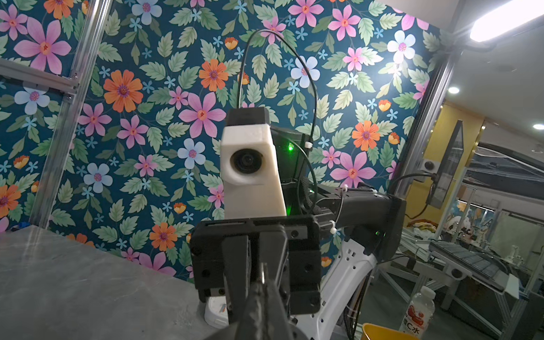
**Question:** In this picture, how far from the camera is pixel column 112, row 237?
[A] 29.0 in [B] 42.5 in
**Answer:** [A] 29.0 in

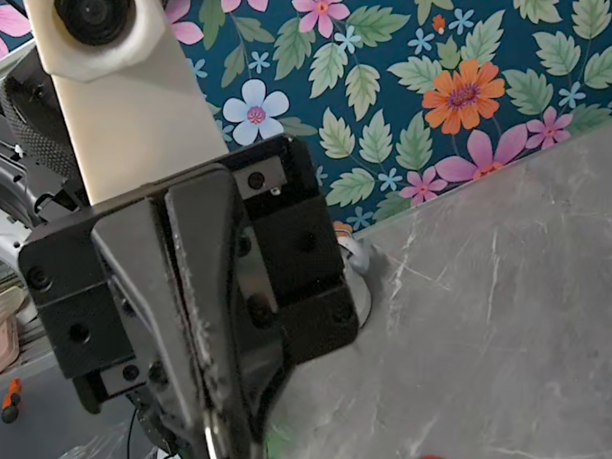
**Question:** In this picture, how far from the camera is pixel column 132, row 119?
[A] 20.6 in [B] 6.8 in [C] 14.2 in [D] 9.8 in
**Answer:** [B] 6.8 in

